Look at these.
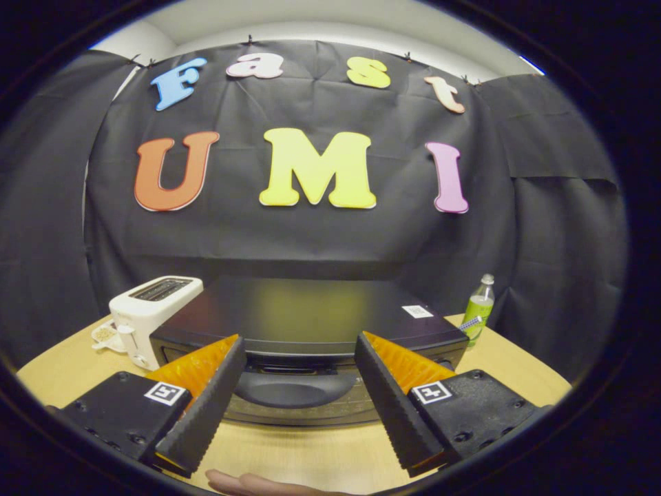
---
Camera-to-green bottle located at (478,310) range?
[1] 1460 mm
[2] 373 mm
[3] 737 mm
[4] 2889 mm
2
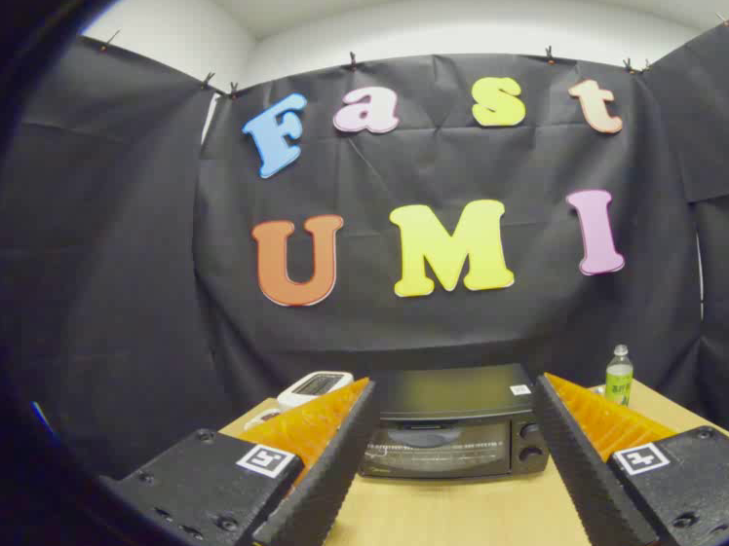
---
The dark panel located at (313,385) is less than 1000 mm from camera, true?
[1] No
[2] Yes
2
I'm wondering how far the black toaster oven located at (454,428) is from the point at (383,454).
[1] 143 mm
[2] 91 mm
1
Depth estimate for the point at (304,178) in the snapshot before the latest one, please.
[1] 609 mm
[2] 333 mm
1
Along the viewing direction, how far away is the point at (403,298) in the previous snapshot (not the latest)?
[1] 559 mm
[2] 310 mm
2
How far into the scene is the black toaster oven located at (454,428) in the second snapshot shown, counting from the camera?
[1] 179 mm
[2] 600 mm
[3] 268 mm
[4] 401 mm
4
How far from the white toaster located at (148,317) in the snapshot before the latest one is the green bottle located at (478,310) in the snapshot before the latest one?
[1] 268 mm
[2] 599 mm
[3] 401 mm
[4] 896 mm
2
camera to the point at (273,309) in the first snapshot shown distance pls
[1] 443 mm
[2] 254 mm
2
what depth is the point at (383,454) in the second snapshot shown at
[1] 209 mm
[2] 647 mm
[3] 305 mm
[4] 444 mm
4
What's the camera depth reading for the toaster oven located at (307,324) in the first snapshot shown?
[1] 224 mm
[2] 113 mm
1
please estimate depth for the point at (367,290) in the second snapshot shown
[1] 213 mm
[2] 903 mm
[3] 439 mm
2
